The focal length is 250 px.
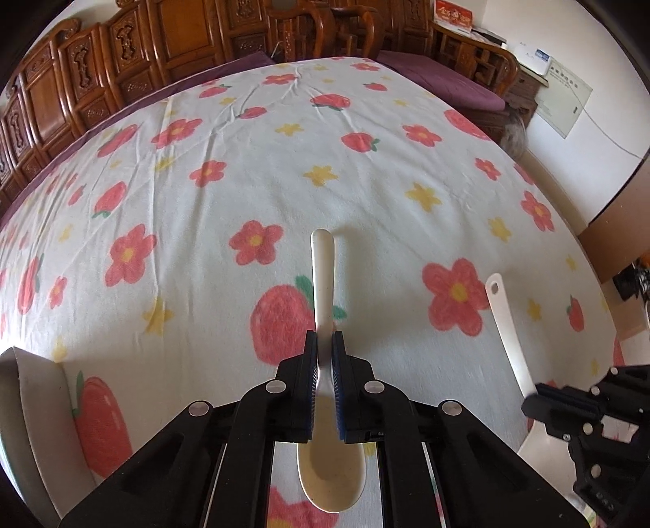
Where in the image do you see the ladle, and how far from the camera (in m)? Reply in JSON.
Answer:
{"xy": [508, 325], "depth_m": 0.134}

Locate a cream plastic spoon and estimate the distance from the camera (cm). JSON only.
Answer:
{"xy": [323, 280], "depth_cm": 14.2}

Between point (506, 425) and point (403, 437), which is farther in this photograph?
point (506, 425)

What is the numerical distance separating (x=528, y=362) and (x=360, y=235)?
0.509ft

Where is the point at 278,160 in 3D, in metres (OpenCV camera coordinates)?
(-0.040, -0.100, 0.196)

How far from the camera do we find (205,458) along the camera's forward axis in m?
0.050

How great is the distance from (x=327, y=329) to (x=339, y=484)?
0.080 meters

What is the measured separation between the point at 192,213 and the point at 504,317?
0.788 feet

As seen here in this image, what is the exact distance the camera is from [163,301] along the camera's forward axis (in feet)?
0.455

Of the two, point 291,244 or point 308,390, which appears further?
point 291,244

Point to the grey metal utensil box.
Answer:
(29,406)

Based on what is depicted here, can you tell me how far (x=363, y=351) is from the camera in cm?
13.1

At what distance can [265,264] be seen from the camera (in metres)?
0.152

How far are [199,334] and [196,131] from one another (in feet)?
0.767

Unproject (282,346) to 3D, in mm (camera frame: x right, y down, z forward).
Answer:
(-23, 38, 131)

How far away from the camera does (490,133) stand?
0.738m

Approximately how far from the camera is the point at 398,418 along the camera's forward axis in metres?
0.063

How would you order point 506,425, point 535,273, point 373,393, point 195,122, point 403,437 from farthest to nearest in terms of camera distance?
point 195,122
point 535,273
point 506,425
point 373,393
point 403,437

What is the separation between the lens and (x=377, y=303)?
14.4cm

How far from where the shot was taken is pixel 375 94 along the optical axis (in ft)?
0.895
